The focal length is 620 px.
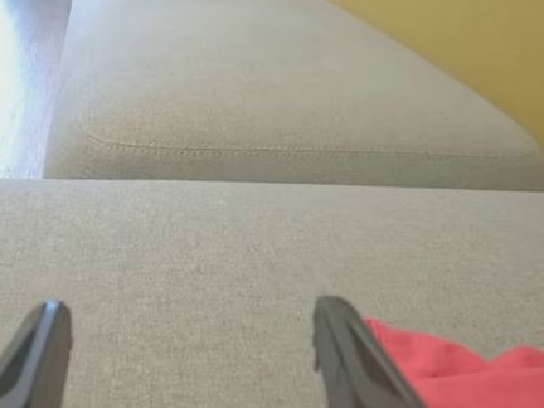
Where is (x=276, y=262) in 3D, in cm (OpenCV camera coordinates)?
(0.2, 3.3, 35.0)

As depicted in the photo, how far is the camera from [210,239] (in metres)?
0.368

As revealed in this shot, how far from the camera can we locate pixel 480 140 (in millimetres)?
727

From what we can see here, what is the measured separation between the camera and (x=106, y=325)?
0.919ft

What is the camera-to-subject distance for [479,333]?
12.36 inches

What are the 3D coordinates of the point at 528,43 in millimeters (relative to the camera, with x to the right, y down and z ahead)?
(326, -204, 861)

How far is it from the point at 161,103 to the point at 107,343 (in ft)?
1.388

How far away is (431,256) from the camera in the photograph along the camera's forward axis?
38.1 centimetres

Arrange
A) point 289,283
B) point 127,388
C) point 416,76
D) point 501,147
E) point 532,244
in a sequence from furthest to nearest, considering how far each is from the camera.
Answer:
point 416,76 → point 501,147 → point 532,244 → point 289,283 → point 127,388

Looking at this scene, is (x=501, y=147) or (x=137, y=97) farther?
(x=501, y=147)

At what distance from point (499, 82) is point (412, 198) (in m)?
0.500

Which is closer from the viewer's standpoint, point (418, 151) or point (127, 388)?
point (127, 388)

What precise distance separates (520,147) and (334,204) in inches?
15.35

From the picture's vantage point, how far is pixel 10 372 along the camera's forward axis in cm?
8.2

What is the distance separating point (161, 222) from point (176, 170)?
23.1 cm

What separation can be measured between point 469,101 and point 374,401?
0.785m

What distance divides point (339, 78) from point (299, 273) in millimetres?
477

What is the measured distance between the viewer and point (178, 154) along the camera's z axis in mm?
613

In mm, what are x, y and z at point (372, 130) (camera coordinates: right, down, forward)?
(104, -77, 689)

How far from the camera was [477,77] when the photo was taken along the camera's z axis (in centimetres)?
95.7

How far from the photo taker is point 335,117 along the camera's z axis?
2.272 ft

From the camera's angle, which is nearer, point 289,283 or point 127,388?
point 127,388

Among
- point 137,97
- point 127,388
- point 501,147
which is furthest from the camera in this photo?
point 501,147
